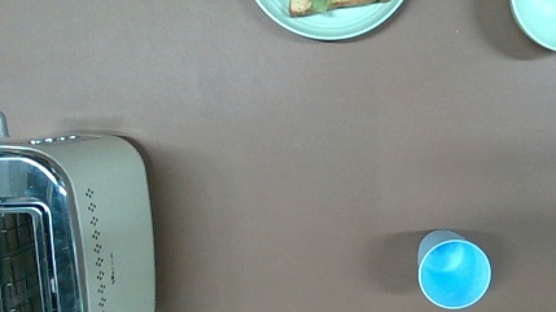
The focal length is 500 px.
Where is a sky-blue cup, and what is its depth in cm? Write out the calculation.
Pixel: (455, 269)
Edge pixels: (454, 233), (454, 310)
Span in the image = 310 - 233 = 77 px
Physical span: about 8.2 cm
Distance = focal length * physical span / span in the image = 500 * 8.2 / 77 = 53.2 cm
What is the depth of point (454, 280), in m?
0.580
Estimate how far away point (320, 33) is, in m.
0.571
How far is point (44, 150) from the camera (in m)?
0.445
